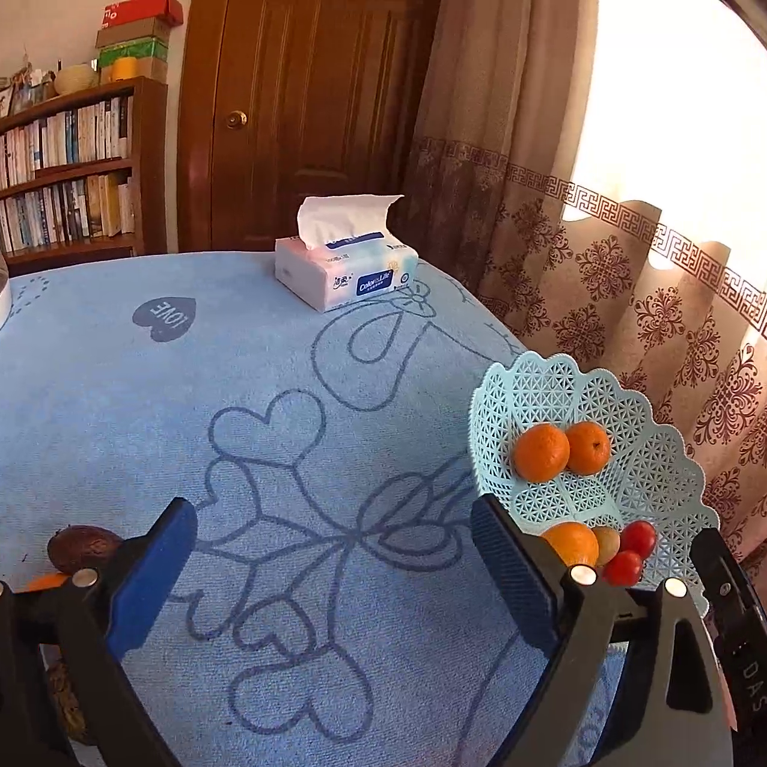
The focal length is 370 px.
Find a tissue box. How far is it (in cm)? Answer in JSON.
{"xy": [362, 267], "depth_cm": 33.8}
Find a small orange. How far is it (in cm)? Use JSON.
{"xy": [572, 541], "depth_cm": 15.2}
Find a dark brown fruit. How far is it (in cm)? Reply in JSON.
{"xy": [74, 546], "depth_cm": 12.3}
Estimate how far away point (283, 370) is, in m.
0.272
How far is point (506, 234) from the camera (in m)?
0.851
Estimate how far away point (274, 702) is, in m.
0.117
